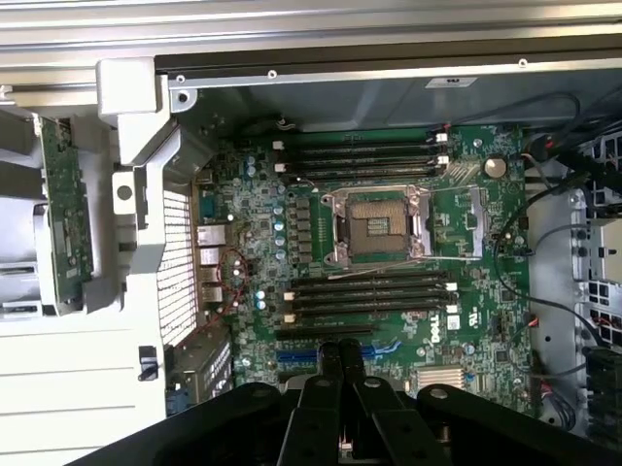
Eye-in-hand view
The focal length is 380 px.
1. Where in the image can you see the processor socket?
<380, 225>
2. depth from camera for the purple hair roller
not in this picture
3. Any green motherboard in view? (yes/no)
yes
